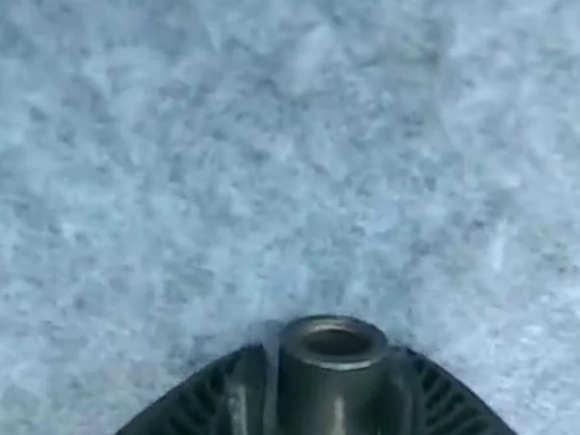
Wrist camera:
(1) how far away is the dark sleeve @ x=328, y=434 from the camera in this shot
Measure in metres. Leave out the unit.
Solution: 0.114
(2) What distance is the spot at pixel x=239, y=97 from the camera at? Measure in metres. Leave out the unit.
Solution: 0.120
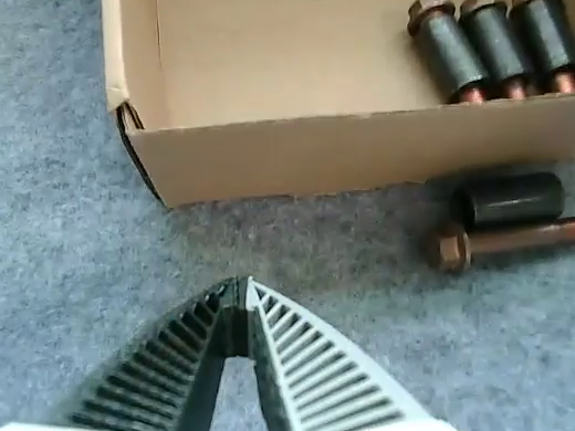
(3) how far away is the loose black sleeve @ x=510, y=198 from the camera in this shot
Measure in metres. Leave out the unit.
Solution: 0.174
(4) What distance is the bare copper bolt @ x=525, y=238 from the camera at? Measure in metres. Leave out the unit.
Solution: 0.174
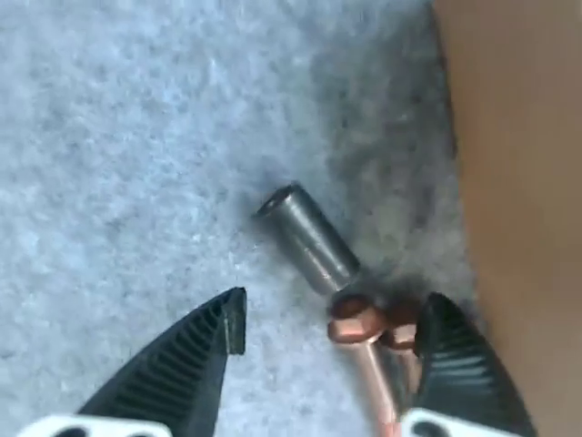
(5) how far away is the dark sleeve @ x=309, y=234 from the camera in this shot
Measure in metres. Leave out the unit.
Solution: 0.126
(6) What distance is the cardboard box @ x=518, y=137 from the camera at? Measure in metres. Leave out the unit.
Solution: 0.097
